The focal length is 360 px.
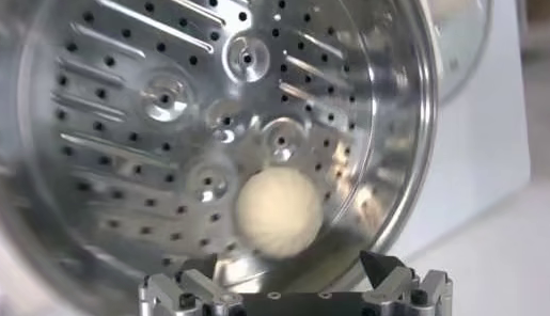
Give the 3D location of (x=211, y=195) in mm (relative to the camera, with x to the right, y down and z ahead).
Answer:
(-53, 32, 297)

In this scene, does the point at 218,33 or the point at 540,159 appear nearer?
the point at 218,33

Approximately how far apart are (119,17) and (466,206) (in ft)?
1.82

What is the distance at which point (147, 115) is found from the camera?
26.7 cm

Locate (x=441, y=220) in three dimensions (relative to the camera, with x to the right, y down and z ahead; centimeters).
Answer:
(26.4, 9.9, 55.3)

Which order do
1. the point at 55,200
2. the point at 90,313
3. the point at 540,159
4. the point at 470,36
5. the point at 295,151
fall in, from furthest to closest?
the point at 540,159 > the point at 470,36 > the point at 295,151 > the point at 55,200 > the point at 90,313

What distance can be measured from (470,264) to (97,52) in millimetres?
554

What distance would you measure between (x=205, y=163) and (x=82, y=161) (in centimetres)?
8.9

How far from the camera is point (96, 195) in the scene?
10.37 inches

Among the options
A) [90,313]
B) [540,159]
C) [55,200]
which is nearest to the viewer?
[90,313]

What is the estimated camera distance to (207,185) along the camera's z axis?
294 millimetres

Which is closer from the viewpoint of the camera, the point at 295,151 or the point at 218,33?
the point at 218,33

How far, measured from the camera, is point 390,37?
0.29 metres

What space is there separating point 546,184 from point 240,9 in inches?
25.88

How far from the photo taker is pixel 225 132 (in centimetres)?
29.1

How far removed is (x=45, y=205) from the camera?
9.38 inches

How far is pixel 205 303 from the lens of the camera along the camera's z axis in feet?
0.49

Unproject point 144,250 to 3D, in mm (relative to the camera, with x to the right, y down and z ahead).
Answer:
(-106, 75, 283)

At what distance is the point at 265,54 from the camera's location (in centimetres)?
29.1

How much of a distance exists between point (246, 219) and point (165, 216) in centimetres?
6.7

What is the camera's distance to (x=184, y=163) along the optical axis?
0.28 metres

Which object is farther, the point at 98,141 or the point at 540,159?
the point at 540,159

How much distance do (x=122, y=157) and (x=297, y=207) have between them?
0.14m
